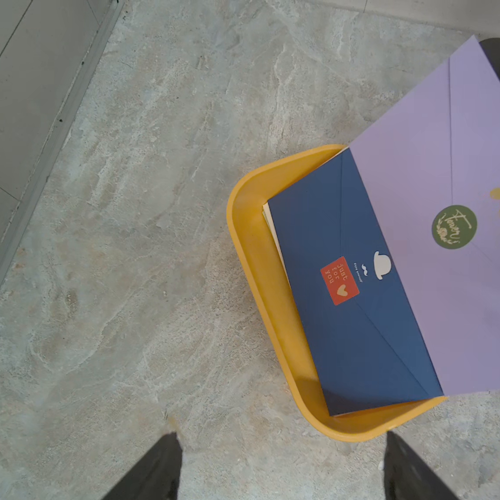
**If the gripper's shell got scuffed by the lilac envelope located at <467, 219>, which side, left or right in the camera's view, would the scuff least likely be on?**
left

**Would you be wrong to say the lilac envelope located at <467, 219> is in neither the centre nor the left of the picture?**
no

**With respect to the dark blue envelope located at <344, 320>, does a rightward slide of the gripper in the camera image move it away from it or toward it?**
toward it

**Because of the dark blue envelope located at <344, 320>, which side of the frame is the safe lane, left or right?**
left

